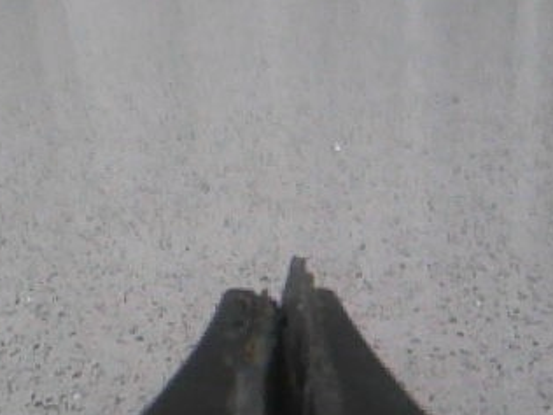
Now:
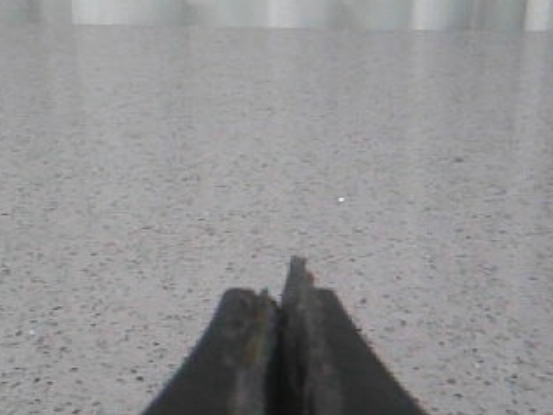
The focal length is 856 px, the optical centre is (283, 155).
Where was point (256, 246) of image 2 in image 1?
[253, 200]
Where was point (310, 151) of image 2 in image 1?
[304, 101]
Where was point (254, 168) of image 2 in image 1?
[248, 122]
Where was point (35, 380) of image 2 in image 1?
[35, 347]
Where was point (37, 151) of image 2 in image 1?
[29, 119]
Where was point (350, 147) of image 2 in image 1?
[345, 95]
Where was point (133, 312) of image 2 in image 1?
[131, 273]
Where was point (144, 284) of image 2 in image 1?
[140, 245]
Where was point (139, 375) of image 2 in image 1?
[138, 335]
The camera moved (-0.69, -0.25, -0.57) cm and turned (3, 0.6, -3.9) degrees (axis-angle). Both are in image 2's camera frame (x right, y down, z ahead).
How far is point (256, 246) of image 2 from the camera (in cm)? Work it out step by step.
In image 1: (253, 200)
Lens distortion: small
Corrected for the turn = (253, 200) rotated by (-3, -0.6, 3.9) degrees = (239, 243)
Shift in x = 239 - 256 = -17 px
Pixels from centre = 239 - 283 = -44 px
Depth = (focal length * move right - pixels from centre * move ahead) / shift = (856 * (-0.69) - (-44) * (-0.57)) / (-17) = (-590.64 - 25.08) / (-17) = -615.72 / (-17) = 36.2 cm
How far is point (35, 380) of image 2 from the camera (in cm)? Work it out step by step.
In image 1: (35, 347)
Lens distortion: small
Corrected for the turn = (35, 347) rotated by (-3, -0.6, 3.9) degrees = (8, 377)
Shift in x = 8 - 35 = -27 px
Pixels from centre = 8 - 283 = -275 px
Depth = (focal length * move right - pixels from centre * move ahead) / shift = (856 * (-0.69) - (-275) * (-0.57)) / (-27) = (-590.64 - 156.75) / (-27) = -747.39 / (-27) = 27.7 cm
